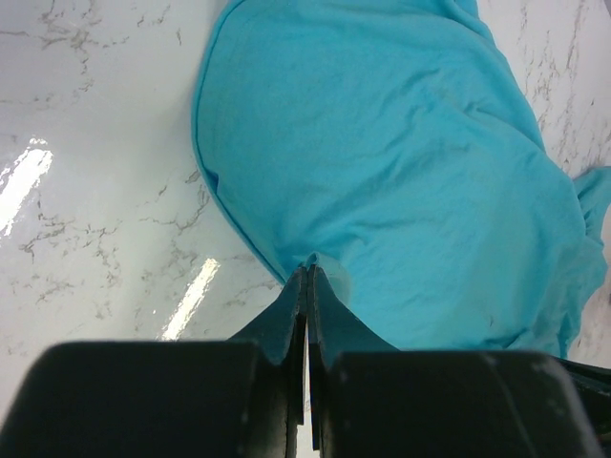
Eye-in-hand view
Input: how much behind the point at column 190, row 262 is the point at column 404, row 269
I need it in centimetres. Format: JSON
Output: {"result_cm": 9.0}
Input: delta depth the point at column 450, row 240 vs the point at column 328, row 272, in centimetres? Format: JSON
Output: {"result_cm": 7.1}
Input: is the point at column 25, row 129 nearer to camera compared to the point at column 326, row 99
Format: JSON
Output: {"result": true}
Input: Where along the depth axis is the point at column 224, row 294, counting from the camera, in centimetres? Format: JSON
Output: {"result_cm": 26.4}
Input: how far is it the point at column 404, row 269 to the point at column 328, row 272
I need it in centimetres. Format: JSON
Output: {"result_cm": 8.6}
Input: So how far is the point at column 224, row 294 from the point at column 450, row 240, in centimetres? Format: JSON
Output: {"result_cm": 22.0}
